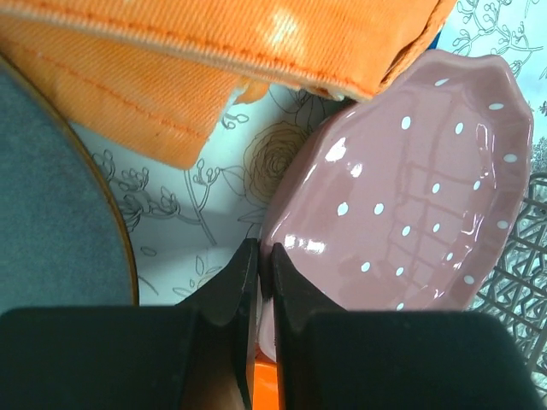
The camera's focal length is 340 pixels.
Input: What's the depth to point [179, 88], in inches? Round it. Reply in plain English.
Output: In camera coordinates, point [179, 88] has a depth of 3 inches.
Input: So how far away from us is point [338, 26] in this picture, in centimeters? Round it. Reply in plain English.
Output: Along the camera's viewing axis, point [338, 26] is 8 centimeters out.
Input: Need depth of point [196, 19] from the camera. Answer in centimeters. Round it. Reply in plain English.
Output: Point [196, 19] lies at roughly 6 centimeters from the camera.
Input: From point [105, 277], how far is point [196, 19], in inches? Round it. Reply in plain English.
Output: In the real scene, point [105, 277] and point [196, 19] are separated by 3 inches, point to point.
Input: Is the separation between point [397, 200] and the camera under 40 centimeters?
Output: yes
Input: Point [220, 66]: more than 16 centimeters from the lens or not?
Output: no
